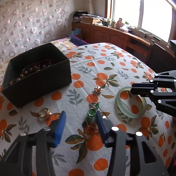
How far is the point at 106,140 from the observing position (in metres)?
0.062

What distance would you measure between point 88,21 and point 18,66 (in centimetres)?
173.7

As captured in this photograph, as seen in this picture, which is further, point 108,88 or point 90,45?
point 90,45

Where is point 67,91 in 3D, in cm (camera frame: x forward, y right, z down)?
(15.6, -4.0, 0.6)

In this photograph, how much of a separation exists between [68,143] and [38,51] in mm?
223

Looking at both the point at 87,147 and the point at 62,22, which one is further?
the point at 62,22

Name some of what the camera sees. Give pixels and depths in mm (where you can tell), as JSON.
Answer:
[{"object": "gold pearl ring", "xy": [44, 113]}, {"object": "orange-printed tablecloth", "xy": [108, 65], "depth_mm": 226}, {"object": "open black cardboard box", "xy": [36, 78], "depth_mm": 109}]

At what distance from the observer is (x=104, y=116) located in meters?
0.126

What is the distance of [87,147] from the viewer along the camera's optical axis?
0.310ft

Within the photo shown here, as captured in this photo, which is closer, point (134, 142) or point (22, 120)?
point (134, 142)

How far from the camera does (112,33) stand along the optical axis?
1.108m

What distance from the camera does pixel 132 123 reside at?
4.78 inches

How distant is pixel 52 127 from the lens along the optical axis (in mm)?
74

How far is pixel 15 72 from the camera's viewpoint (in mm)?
155

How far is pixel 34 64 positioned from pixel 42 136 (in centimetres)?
20.4

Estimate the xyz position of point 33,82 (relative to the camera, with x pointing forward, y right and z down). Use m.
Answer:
(0.110, -0.084, -0.009)

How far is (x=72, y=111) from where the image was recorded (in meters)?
0.130

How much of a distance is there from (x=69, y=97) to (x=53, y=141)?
94mm
